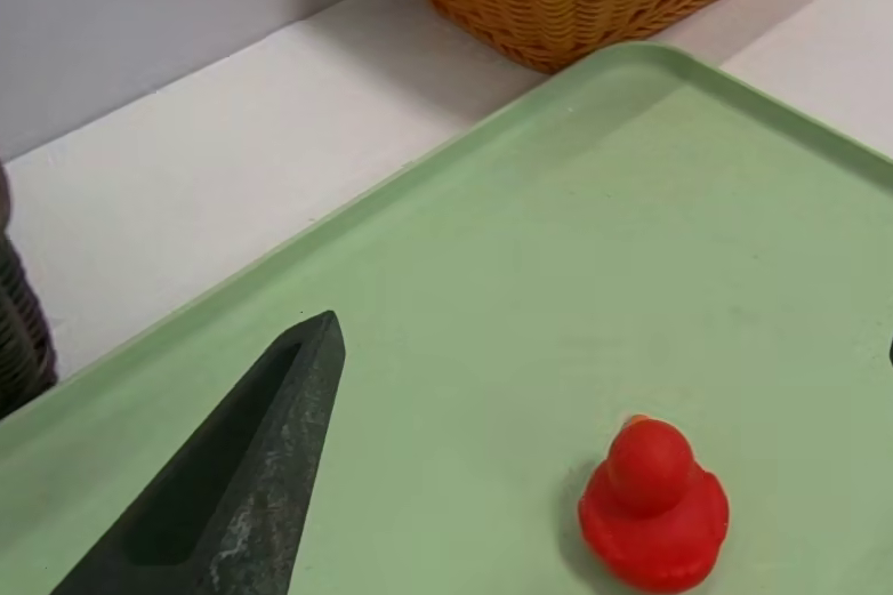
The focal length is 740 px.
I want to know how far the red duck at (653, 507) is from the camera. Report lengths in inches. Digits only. 9
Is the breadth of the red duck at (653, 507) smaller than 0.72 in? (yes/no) No
